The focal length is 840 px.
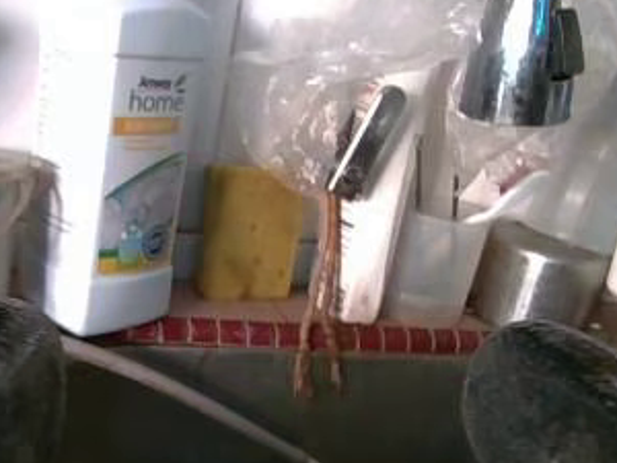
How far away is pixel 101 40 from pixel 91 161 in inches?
2.55

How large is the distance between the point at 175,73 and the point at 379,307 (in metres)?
0.224

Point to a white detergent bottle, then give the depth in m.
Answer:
[126, 128], 0.445 m

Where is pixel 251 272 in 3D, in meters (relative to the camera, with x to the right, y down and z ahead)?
(-0.040, 0.029, 0.571)

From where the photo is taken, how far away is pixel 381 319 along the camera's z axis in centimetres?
59.7

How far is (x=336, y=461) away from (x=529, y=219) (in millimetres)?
236

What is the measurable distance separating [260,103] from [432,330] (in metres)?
0.213

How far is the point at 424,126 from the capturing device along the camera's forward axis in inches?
21.38

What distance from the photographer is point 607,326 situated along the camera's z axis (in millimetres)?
650

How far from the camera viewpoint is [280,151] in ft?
1.700

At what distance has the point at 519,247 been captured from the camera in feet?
2.034

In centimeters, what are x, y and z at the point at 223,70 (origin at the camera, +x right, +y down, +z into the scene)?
(-5.8, -10.7, 55.7)

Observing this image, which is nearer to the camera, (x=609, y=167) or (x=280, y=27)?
(x=280, y=27)

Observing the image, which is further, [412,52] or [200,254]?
[200,254]

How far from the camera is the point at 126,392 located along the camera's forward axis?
490 millimetres

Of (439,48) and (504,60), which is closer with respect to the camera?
(504,60)

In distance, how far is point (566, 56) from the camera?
15.60 inches

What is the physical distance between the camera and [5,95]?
513mm
